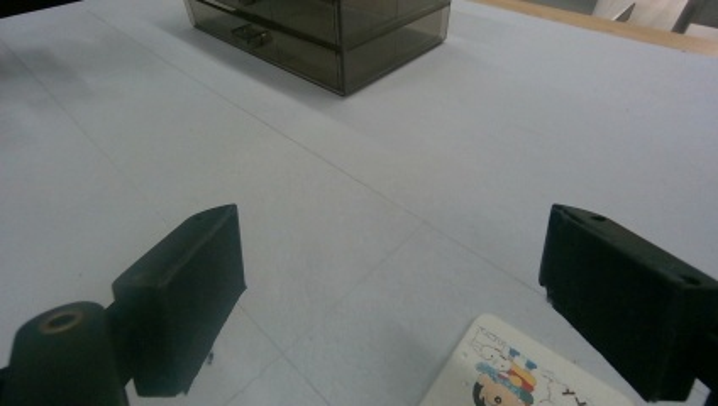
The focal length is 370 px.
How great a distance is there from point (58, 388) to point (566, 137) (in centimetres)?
26.2

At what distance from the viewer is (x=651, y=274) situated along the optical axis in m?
0.065

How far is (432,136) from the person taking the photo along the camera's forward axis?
0.786 ft

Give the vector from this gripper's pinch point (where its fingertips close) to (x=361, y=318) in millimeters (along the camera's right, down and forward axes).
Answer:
(-8, 42, 42)

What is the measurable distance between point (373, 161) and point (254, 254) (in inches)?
3.54

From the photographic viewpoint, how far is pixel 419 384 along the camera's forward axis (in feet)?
0.445

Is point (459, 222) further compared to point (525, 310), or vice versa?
point (459, 222)

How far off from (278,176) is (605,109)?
0.748 ft

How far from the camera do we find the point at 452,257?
0.570ft

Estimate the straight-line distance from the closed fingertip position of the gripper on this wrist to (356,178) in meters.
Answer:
0.105

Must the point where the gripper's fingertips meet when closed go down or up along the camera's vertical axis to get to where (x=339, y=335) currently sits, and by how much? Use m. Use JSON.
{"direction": "down", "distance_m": 0.048}

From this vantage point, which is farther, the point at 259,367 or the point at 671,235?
the point at 671,235

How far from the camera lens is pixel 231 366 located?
0.469ft

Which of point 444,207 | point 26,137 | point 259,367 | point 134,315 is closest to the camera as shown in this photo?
point 134,315

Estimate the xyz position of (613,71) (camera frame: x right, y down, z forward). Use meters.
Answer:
(0.202, -0.104, 0.289)

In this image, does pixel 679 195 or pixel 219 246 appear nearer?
pixel 219 246

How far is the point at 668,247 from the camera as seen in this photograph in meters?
0.174

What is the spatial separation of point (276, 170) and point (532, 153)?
0.513 ft

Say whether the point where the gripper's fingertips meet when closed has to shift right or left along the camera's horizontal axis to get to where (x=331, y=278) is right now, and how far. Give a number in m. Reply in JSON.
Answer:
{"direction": "left", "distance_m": 0.021}

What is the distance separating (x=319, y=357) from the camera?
0.144 metres

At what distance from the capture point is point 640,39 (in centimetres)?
33.4

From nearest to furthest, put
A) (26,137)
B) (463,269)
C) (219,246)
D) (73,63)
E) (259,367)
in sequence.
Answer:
(219,246) → (259,367) → (463,269) → (26,137) → (73,63)

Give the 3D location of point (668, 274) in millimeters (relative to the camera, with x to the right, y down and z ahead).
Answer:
(53, 12, 63)

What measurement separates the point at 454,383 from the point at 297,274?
3.16 inches

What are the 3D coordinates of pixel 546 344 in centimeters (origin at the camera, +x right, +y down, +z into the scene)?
(7.4, 5.6, 14.4)

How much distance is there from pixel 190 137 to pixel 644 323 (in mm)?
255

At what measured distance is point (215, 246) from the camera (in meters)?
0.081
